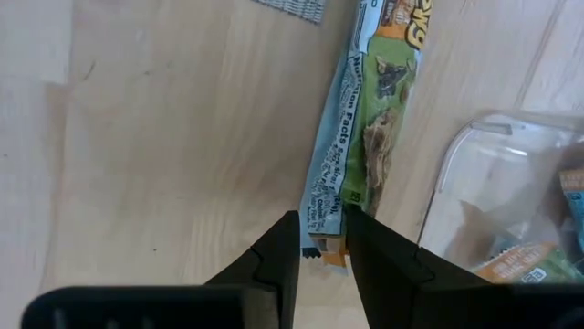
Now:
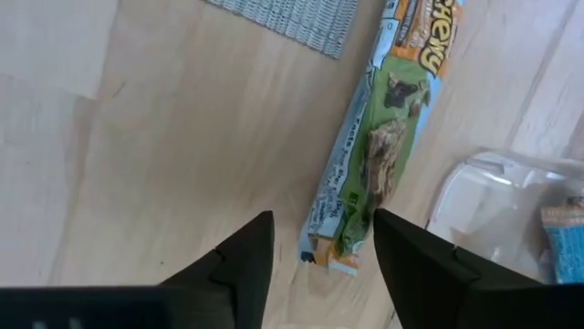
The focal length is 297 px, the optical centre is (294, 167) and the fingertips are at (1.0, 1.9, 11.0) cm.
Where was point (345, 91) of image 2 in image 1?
[329, 59]
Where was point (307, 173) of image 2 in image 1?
[293, 152]
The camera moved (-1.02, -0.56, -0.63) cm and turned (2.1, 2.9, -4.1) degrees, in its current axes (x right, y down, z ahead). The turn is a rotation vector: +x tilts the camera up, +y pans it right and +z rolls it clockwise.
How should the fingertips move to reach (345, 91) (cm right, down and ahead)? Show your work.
In image 1: (329, 59)
Lens distortion: small
Corrected for the turn = (329, 59) rotated by (-2.1, -2.9, 4.1) degrees = (321, 74)
Parallax in x = 321 − 345 = -24 px
Pixels from centre = 321 − 294 = 27 px
Depth = (focal length × move right − pixels from centre × move ahead) ÷ parallax = (297 × (-1.02) − 27 × (-0.63)) ÷ (-24) = (-302.94 − (-17.01)) ÷ (-24) = -285.93 ÷ (-24) = 11.9 cm
Right of the camera = (x − centre x) × depth ÷ focal length = (345 − 294) × 11.9 ÷ 297 = 2.0 cm
Down from the camera = (y − centre y) × depth ÷ focal length = (91 − 167) × 11.9 ÷ 297 = -3.0 cm
From the fingertips = (right, down, depth) − fingertips = (2.0, -3.0, 11.9) − (1.0, 1.9, 11.0) = (1.0, -4.9, 0.9) cm
Between the fingers? no
